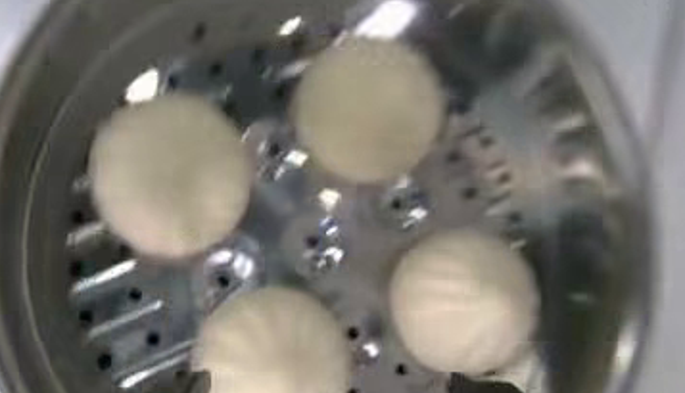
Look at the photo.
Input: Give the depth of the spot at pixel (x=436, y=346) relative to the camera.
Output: Around 0.300 metres.
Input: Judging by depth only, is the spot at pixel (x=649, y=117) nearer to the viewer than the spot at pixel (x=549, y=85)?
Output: no
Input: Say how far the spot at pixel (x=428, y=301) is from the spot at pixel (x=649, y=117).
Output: Around 0.384 metres.
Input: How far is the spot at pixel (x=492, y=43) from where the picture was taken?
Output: I'd estimate 0.321 metres.
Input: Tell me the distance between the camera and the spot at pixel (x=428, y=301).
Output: About 0.300 metres.
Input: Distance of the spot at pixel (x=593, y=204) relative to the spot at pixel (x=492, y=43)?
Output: The distance is about 0.093 metres.
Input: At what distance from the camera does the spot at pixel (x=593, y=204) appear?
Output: Approximately 0.306 metres.
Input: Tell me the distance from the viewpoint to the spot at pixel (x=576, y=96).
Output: 0.304 metres or so.
